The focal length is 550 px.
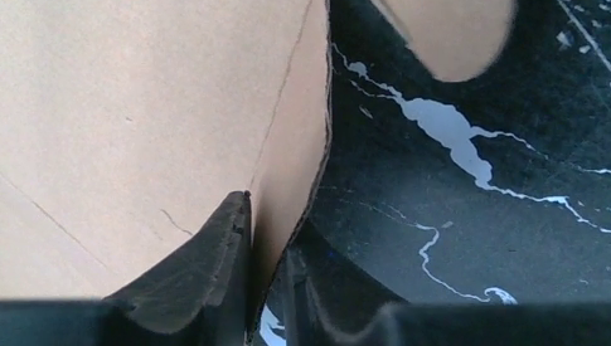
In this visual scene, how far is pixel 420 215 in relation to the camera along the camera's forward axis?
0.496 feet

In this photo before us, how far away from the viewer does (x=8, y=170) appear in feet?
0.992

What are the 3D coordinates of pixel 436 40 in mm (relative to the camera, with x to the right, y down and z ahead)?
(29, -30, 122)

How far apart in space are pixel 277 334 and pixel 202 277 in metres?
0.145

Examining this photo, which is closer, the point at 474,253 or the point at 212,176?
the point at 474,253

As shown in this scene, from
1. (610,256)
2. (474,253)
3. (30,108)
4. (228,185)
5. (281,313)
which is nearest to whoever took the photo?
(610,256)

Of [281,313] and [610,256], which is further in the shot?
[281,313]

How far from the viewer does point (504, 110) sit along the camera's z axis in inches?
4.81

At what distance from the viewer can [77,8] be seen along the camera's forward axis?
0.622ft

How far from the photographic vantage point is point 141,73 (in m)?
0.188

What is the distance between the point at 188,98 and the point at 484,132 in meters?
0.098

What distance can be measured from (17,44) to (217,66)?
119 mm

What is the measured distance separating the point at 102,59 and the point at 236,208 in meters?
0.104

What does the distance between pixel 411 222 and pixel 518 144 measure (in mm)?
40

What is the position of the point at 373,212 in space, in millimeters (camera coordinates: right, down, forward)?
(19, 11, 160)

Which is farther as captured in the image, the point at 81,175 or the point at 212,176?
the point at 81,175

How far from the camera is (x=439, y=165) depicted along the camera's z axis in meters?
0.139

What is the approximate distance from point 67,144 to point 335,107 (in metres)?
0.155

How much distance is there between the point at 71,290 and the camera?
0.340m

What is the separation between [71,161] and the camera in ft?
0.830

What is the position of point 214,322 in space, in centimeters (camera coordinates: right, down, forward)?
(-1.1, 1.8, 6.5)

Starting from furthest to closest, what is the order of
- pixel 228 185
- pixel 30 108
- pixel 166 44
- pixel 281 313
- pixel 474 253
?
1. pixel 30 108
2. pixel 281 313
3. pixel 228 185
4. pixel 166 44
5. pixel 474 253

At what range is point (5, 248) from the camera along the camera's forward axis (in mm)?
378
